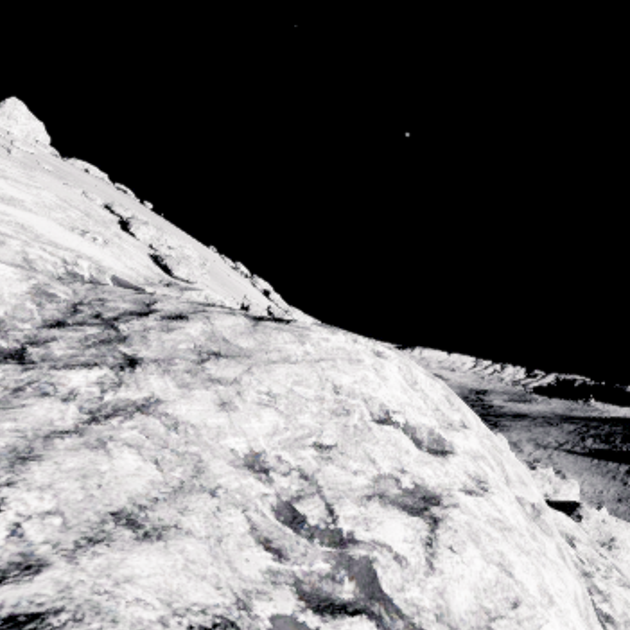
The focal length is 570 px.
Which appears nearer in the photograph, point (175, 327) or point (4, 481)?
point (4, 481)

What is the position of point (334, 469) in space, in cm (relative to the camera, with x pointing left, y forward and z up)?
(-23, 605, -157)

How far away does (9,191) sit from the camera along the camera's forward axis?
1323 centimetres

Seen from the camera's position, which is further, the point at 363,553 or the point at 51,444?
the point at 363,553

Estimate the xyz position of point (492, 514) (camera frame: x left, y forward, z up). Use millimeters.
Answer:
(-2068, 6650, -2279)

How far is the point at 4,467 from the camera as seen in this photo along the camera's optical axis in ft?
14.3

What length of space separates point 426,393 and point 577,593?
10.3 ft

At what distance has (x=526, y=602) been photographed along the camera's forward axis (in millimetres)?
5591

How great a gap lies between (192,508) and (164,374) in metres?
1.81

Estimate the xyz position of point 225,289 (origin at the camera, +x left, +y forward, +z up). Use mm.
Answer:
(2796, 18673, 849)

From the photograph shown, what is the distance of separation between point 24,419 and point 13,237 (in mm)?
5776

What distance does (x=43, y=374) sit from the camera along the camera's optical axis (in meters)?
5.77

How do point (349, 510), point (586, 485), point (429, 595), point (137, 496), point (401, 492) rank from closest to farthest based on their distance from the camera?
1. point (137, 496)
2. point (429, 595)
3. point (349, 510)
4. point (401, 492)
5. point (586, 485)

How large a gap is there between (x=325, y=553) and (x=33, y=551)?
7.70 ft

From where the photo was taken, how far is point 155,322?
24.4 feet

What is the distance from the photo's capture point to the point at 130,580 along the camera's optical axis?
3.80 metres

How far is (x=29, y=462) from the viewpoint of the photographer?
4.51m

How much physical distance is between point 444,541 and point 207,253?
20411 mm

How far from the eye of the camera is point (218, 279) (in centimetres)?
1970

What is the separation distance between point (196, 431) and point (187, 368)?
1.04 meters

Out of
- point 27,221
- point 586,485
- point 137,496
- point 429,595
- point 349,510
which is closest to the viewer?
point 137,496

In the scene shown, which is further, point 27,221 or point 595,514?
point 595,514

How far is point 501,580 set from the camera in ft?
18.5
